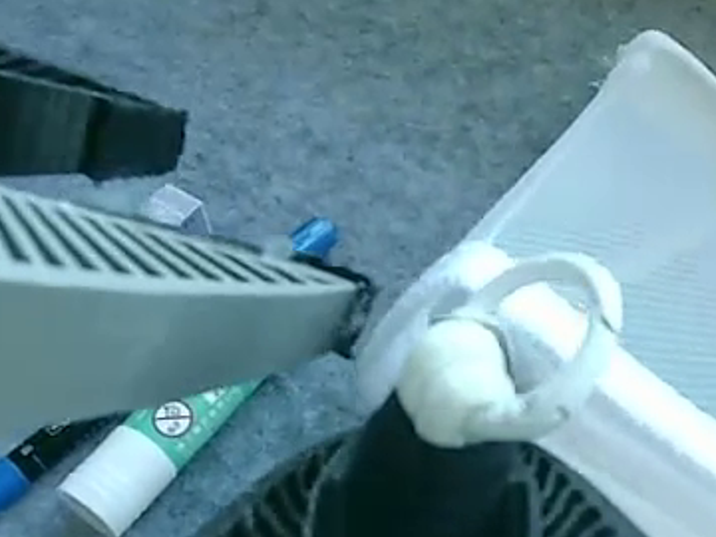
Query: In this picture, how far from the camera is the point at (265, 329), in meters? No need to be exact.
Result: 0.13 m
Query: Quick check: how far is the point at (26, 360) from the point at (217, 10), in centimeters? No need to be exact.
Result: 32 cm
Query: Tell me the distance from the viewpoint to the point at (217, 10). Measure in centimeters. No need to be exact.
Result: 40 cm
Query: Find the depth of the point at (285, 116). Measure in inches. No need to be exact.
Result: 14 in
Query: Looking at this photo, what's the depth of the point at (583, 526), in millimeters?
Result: 101 mm
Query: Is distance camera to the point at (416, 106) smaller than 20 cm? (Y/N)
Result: N
